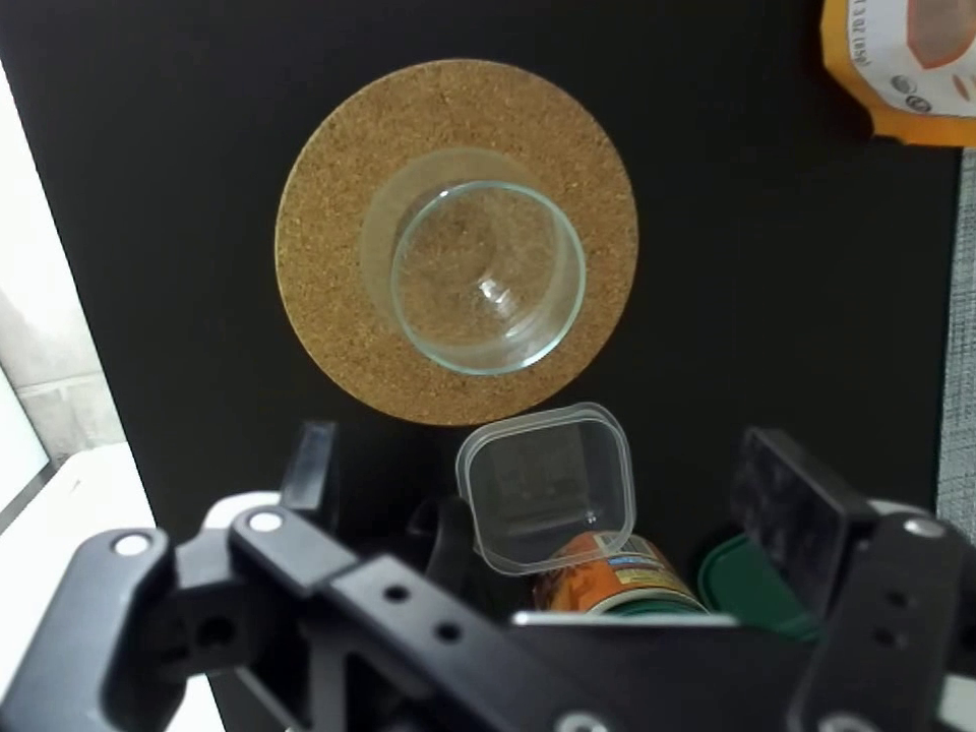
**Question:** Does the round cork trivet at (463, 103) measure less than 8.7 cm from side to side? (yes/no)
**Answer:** no

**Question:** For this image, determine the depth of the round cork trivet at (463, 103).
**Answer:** 35.3 cm

